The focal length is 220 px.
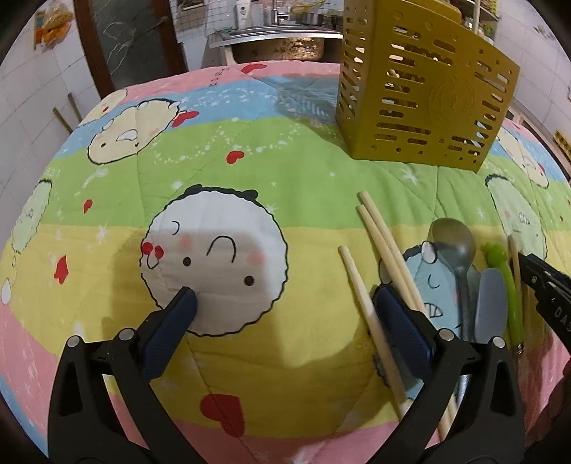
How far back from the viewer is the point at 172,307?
3.39 inches

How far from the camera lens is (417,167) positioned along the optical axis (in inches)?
6.18

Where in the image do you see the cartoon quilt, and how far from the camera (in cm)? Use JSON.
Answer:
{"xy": [249, 171], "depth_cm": 15.4}

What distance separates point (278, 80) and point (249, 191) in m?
0.194

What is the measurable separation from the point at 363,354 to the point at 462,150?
0.617 ft

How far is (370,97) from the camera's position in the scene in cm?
12.0

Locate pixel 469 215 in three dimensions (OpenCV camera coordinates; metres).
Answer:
(0.144, -0.009, 0.127)

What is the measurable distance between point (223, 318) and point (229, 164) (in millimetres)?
109

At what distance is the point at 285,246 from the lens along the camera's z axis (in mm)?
123

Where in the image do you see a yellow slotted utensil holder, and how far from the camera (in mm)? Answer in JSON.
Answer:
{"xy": [424, 96], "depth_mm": 112}

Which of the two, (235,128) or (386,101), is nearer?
(386,101)

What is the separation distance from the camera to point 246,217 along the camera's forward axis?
133mm

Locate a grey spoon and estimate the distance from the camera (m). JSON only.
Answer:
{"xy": [455, 246], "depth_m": 0.113}

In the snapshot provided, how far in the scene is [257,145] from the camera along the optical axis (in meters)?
0.168

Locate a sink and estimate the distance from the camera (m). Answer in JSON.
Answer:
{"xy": [278, 43], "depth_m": 0.703}

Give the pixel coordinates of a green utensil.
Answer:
(513, 301)

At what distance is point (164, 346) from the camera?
71mm

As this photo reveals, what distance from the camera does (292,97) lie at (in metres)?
0.212

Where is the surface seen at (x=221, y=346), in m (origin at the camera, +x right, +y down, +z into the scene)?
(-0.031, 0.058, 0.093)

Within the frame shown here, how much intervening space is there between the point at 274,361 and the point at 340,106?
0.665 ft

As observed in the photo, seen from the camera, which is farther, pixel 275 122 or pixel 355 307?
pixel 275 122

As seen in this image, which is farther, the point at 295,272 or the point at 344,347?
the point at 295,272
